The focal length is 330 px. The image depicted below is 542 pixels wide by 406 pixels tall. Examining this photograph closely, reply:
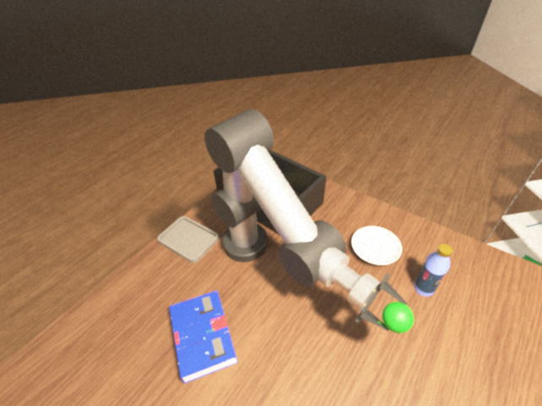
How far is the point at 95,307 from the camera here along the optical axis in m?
0.850

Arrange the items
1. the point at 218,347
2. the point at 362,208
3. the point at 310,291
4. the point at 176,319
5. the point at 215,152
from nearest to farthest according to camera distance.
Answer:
the point at 215,152, the point at 218,347, the point at 176,319, the point at 310,291, the point at 362,208

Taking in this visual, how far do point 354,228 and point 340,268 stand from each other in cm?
37.9

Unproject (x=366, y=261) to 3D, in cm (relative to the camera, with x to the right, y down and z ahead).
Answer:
(26.3, 16.0, 89.9)

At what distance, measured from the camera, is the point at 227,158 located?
0.662m

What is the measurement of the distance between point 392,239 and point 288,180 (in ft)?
1.268

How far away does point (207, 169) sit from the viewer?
2.735 metres

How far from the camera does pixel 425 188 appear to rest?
249.3cm

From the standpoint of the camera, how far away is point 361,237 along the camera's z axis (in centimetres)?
97.4

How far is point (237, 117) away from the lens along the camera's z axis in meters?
0.677

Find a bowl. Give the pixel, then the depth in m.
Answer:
(377,245), 0.964 m

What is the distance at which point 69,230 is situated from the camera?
2.282 meters

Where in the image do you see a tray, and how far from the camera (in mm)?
(188, 239), 1001 mm

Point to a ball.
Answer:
(398, 317)

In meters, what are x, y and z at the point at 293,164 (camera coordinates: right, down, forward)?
(0.074, -0.127, 1.063)

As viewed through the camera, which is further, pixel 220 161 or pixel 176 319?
pixel 176 319

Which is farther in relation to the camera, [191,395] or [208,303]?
[208,303]

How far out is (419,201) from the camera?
2398mm

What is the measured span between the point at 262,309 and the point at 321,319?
0.486 feet

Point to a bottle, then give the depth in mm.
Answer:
(433, 270), 775 mm

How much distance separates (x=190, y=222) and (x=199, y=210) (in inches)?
2.42
